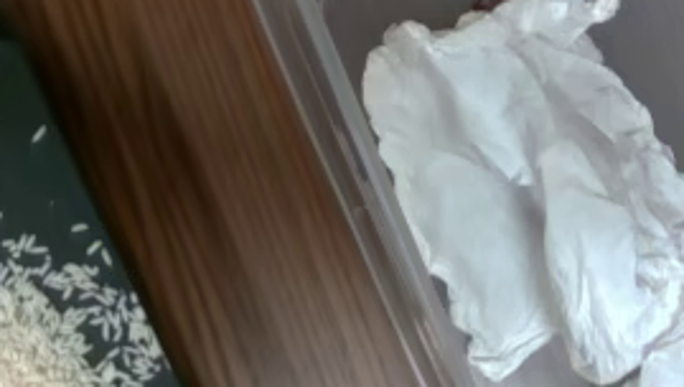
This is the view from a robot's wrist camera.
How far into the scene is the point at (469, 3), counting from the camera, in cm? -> 33
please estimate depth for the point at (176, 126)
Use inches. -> 13
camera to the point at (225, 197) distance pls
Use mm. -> 322
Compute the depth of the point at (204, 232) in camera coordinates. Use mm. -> 321
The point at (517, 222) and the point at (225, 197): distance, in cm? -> 11
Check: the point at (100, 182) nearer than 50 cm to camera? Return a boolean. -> True
